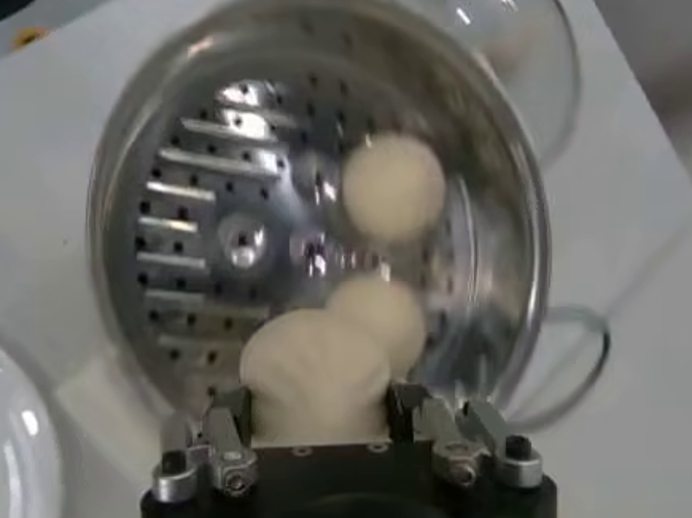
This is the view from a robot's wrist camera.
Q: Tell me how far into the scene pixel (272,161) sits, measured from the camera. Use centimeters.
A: About 37.2 centimeters.
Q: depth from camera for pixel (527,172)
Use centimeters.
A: The camera is 37.8 centimeters from pixel (527,172).
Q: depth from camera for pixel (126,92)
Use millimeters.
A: I'd estimate 259 millimeters.
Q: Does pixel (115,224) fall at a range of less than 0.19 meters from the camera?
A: No.
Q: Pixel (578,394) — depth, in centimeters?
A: About 59.6 centimeters from the camera.
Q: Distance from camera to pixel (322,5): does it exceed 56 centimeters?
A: No.
